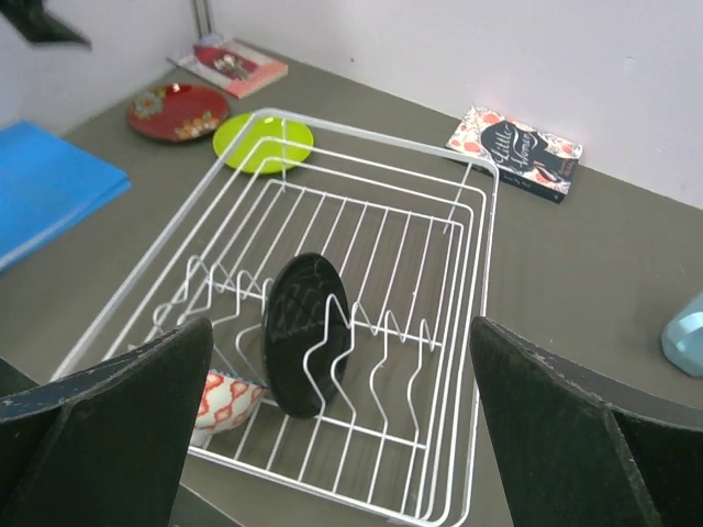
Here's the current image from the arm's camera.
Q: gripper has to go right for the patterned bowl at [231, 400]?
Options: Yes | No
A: No
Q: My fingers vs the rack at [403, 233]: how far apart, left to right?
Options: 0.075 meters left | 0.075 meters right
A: 0.075 meters right
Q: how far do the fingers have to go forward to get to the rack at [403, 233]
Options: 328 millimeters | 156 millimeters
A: 328 millimeters
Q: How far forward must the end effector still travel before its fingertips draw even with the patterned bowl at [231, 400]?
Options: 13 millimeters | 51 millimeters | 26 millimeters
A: 51 millimeters
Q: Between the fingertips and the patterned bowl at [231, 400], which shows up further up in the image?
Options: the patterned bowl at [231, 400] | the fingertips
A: the fingertips
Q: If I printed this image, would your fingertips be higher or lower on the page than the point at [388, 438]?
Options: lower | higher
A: higher
